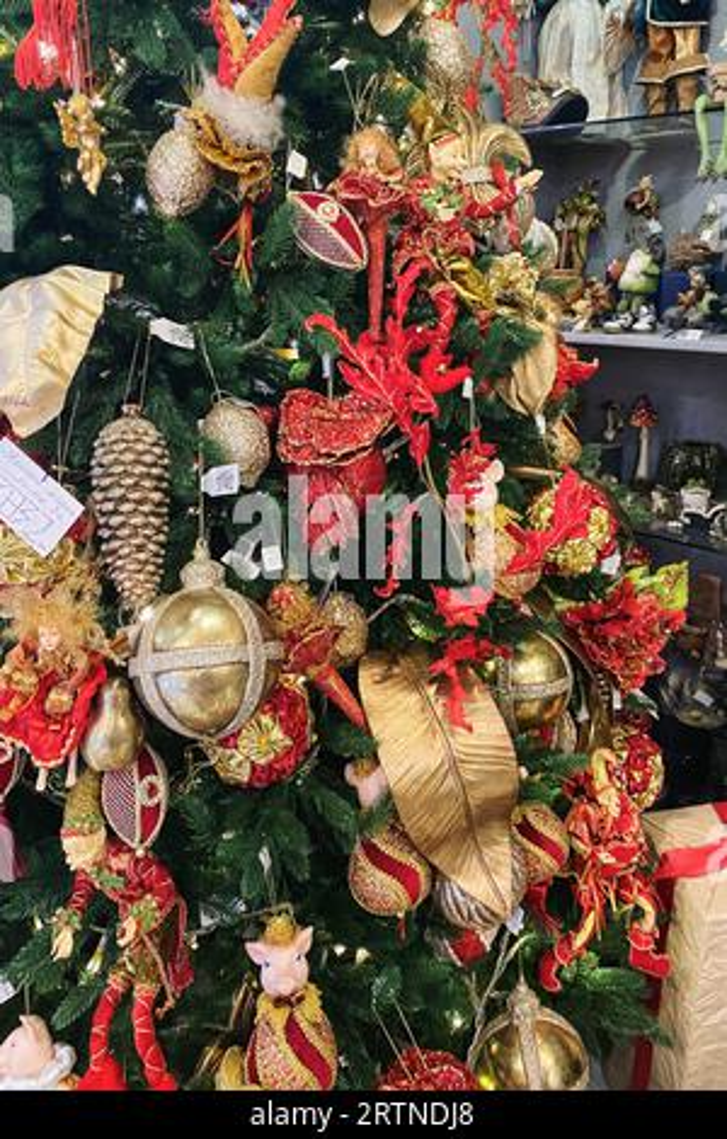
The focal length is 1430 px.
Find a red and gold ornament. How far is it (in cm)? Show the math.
Pixel: (267, 740)
Endpoints: (226, 781), (306, 691)
Span in the image = sqrt((306 - 226)^2 + (781 - 691)^2) = 120 px
True span: about 8.2 cm
Depth = focal length * true span / span in the image = 1430 * 8.2 / 120 = 97.7 cm
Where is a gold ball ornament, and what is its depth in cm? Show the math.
Pixel: (204, 655)
Endpoints: (199, 737), (204, 544)
Span in the image = sqrt((204 - 199)^2 + (737 - 544)^2) = 193 px
True span: about 12.5 cm
Depth = focal length * true span / span in the image = 1430 * 12.5 / 193 = 92.6 cm
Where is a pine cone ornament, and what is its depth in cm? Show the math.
Pixel: (132, 505)
Endpoints: (129, 405), (136, 609)
Span in the image = sqrt((136 - 129)^2 + (609 - 405)^2) = 204 px
True span: about 13.8 cm
Depth = focal length * true span / span in the image = 1430 * 13.8 / 204 = 96.7 cm
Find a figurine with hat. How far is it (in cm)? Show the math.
Pixel: (136, 912)
Endpoints: (117, 771), (151, 1089)
Span in the image = sqrt((151 - 117)^2 + (1089 - 771)^2) = 320 px
True span: about 22.1 cm
Depth = focal length * true span / span in the image = 1430 * 22.1 / 320 = 98.8 cm
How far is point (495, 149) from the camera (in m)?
1.19
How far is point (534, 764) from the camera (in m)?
1.12
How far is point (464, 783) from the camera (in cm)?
103.9
